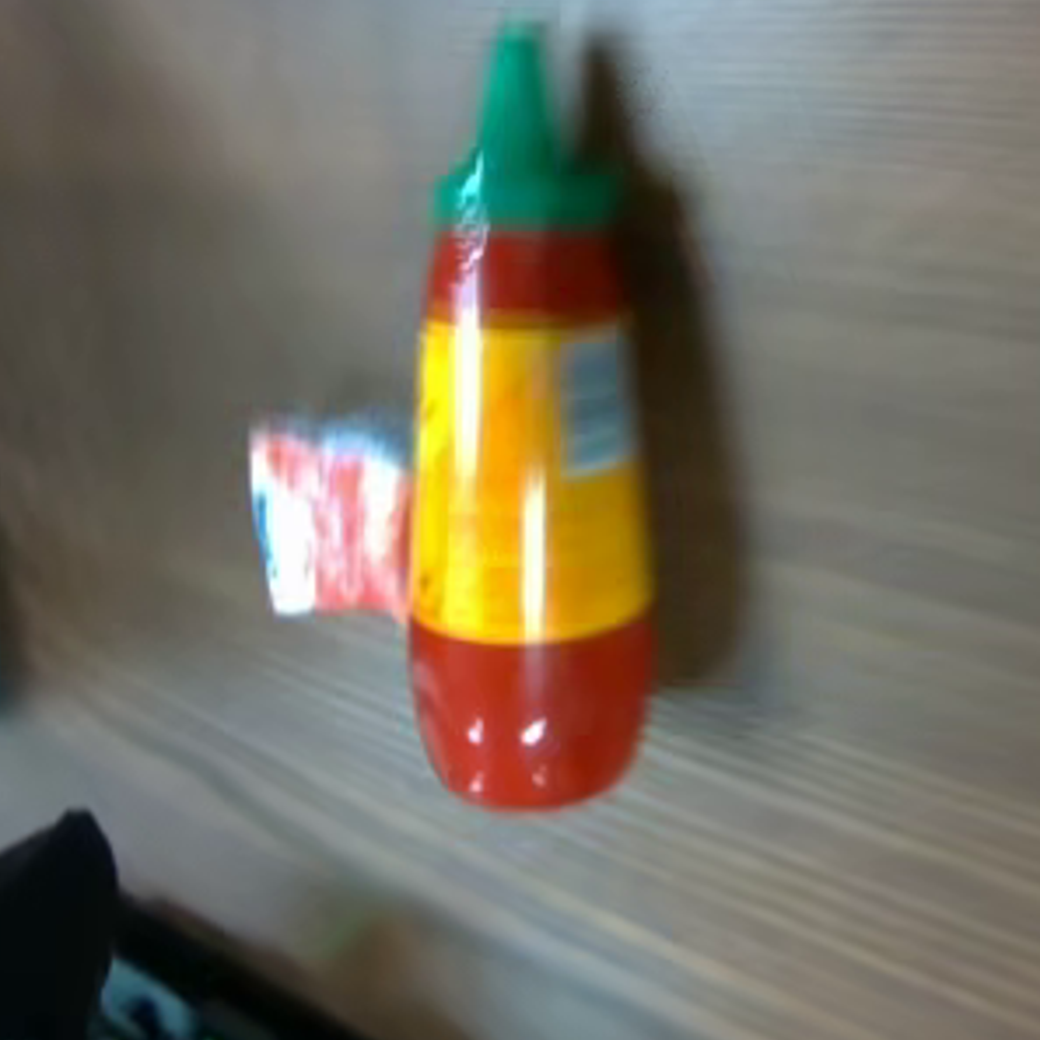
Question: How much distance separates the camera from the bottle @ column 527, row 572 in millimeters? No need to be exact. Don't use digits.
Answer: two hundred sixty-one millimetres

Question: how long the bottle @ column 527, row 572 in real life
I need it in millimeters. No need to be exact. Don't use digits.
Answer: one hundred eighty-four millimetres

Question: Check whether the width of the bottle @ column 527, row 572 is under 28 millimetres. Answer yes or no.
Answer: no

